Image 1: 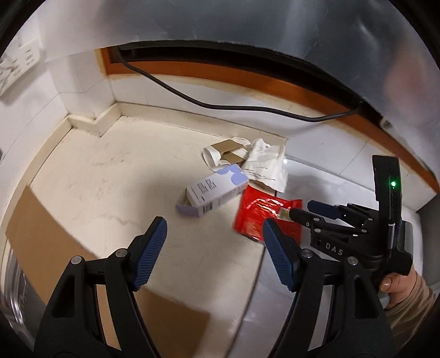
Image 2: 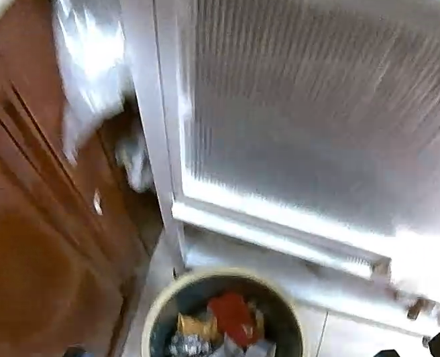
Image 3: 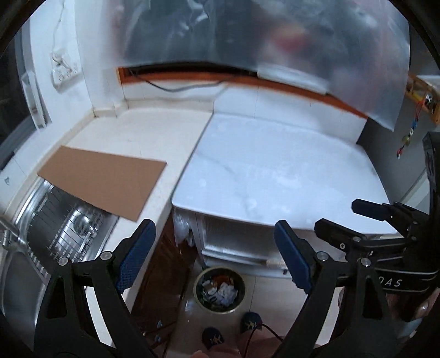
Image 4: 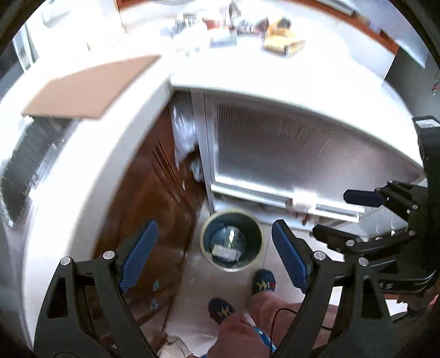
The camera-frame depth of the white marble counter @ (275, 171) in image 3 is 0.41 m.
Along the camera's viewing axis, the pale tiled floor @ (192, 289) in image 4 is 0.71 m out.
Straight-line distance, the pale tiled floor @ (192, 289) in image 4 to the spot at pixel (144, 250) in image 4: 0.82 m.
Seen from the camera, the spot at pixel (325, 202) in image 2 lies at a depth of 0.37 m.
